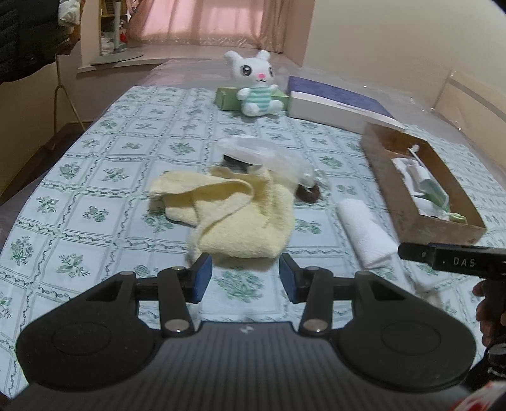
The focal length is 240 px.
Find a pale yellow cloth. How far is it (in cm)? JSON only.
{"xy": [239, 214], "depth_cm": 27.5}
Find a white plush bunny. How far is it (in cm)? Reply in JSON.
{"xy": [253, 71], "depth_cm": 50.3}
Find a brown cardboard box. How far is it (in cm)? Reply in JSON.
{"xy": [413, 229], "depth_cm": 29.6}
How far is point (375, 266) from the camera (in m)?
0.28
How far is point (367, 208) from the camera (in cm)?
33.6
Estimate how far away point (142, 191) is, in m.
0.33
